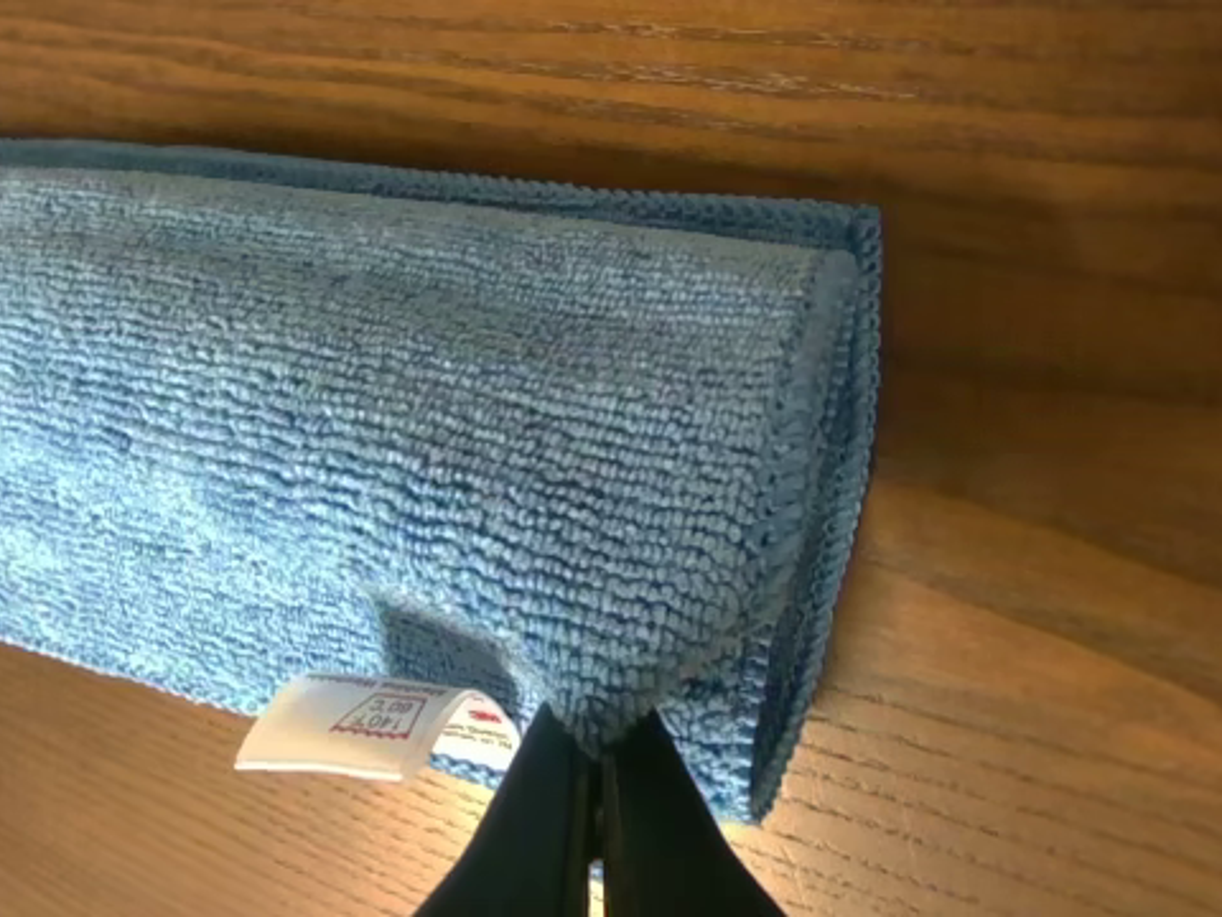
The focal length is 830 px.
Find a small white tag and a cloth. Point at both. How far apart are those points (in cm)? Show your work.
Small white tag: at (347, 724), depth ≈ 11.8 cm
Cloth: at (250, 419), depth ≈ 11.9 cm
Offset across the image ≈ 4.6 cm
Depth offset = 11.9 - 11.8 = 0.1 cm
Straight-line distance = √(offset across the image² + depth offset²) = √(4.6² + 0.1²) = 4.6 cm
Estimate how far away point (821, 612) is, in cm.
12.8
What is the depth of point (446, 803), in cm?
17.0
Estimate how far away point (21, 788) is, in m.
0.221
